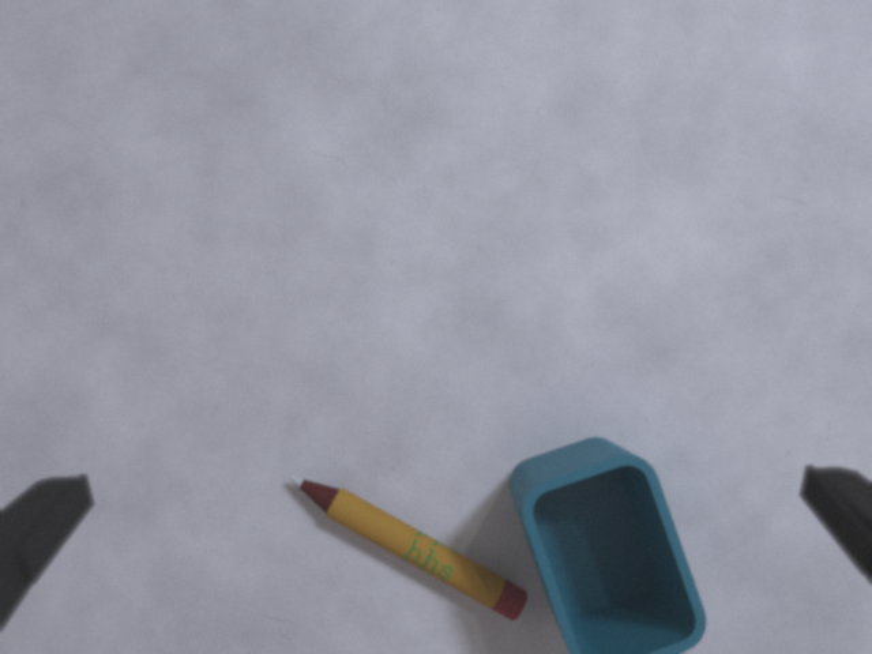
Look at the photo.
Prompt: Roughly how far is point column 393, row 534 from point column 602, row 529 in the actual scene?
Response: around 0.116 meters

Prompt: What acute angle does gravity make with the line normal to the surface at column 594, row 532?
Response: around 0°

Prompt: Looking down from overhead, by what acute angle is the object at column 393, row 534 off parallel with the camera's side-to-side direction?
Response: around 29°

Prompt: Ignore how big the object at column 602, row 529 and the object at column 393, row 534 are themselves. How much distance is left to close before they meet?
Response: around 0.009 meters

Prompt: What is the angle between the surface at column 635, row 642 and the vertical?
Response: around 0°

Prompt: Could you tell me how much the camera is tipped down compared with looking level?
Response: around 88°

